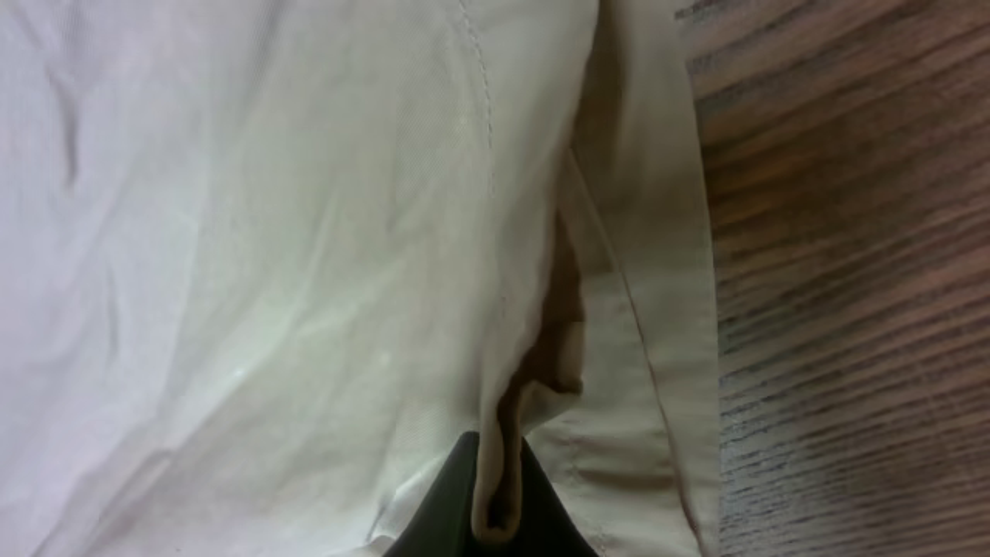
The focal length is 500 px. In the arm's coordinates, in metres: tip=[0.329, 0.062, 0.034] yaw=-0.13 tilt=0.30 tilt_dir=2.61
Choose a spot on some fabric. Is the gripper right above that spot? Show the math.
Fabric: pixel (283, 175)
Going straight down, the gripper lands at: (533, 362)
Gap right in the picture ≈ -0.074 m
Gap up in the picture ≈ 0.046 m
Picture right, in the arm's axes = (cos(yaw), sin(yaw)) = (cos(-0.13), sin(-0.13)) = (0.992, -0.130)
Picture up, in the arm's axes = (-sin(yaw), cos(yaw)) = (0.130, 0.992)
Move = gap right × picture right + gap up × picture up = -0.074 × (0.992, -0.130) + 0.046 × (0.130, 0.992) = (-0.067, 0.055) m
New position = tip + move = (0.329, 0.062) + (-0.067, 0.055) = (0.262, 0.117) m
Distance to move = √((-0.067)² + 0.055²) = 0.087 m
Lined up (within 0.02 m)? 0.087 ≥ 0.02, so no
